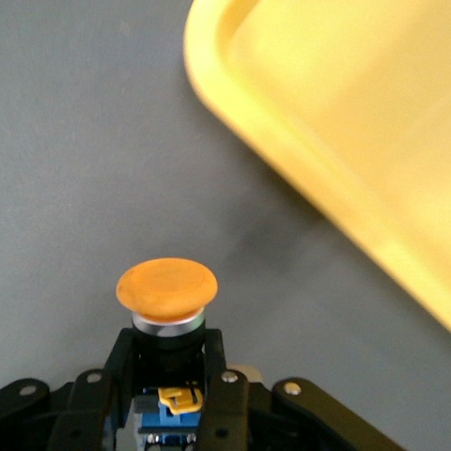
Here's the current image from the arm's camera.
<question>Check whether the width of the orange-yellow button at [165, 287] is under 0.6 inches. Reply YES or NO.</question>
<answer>NO</answer>
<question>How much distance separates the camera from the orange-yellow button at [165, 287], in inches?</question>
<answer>5.4</answer>
